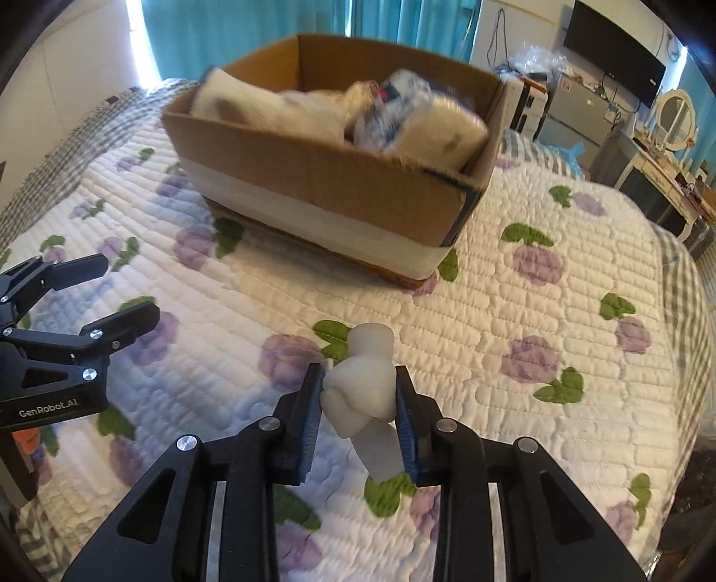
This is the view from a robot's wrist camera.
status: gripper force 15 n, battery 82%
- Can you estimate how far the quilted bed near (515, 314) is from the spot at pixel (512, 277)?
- Approx. 3.2 centimeters
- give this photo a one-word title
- bedroom
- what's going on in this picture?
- a black gripper is holding a bundled white item over a floral quilt, with an open cardboard box and another gripper nearby.
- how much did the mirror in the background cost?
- i can't tell its price from a photo.
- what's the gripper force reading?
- 15 n
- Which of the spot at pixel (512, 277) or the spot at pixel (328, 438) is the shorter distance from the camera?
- The spot at pixel (328, 438)
